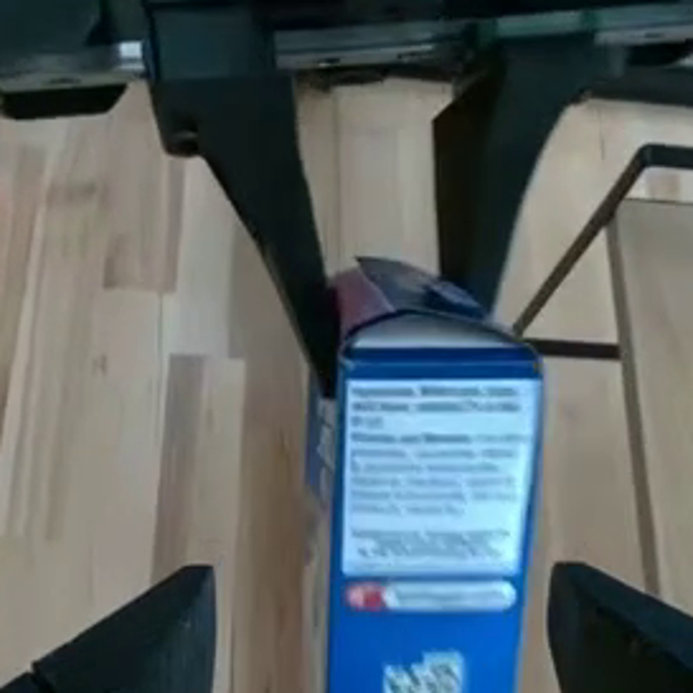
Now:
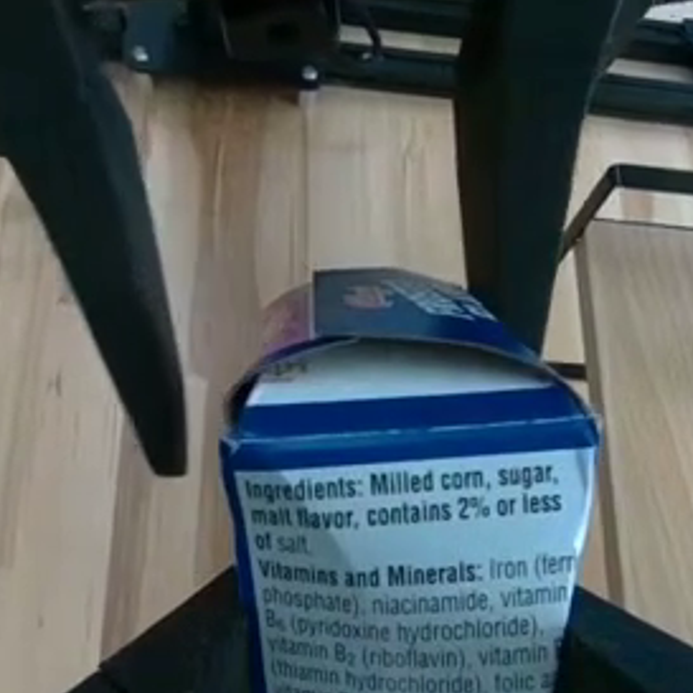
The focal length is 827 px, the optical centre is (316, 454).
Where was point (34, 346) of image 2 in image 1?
[80, 328]
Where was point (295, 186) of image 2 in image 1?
[329, 172]
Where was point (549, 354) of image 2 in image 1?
[579, 334]
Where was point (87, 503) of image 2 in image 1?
[133, 479]
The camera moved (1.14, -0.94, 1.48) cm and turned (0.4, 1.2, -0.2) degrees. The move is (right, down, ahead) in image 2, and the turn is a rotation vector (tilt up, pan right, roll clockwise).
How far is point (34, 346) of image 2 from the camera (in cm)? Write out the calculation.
Same point in image 1: (80, 328)
Lens distortion: small
Without the rotation = (80, 328) rotated by (-0.4, -1.2, 0.2) degrees = (62, 332)
Shift in x = 62 - 34 = 28 px
Pixels from centre = 62 - 316 = -254 px
Depth = (focal length * move right - pixels from centre * move ahead) / shift = (827 * 1.14 - (-254) * 1.48) / 28 = (942.78 - (-375.92)) / 28 = 1318.7 / 28 = 47.1 cm
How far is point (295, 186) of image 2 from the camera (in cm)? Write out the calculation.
Same point in image 1: (329, 172)
Lens distortion: small
Without the rotation = (329, 172) rotated by (-0.4, -1.2, 0.2) degrees = (313, 178)
Shift in x = 313 - 295 = 18 px
Pixels from centre = 313 - 316 = -3 px
Depth = (focal length * move right - pixels from centre * move ahead) / shift = (827 * 1.14 - (-3) * 1.48) / 18 = (942.78 - (-4.44)) / 18 = 947.22 / 18 = 52.6 cm
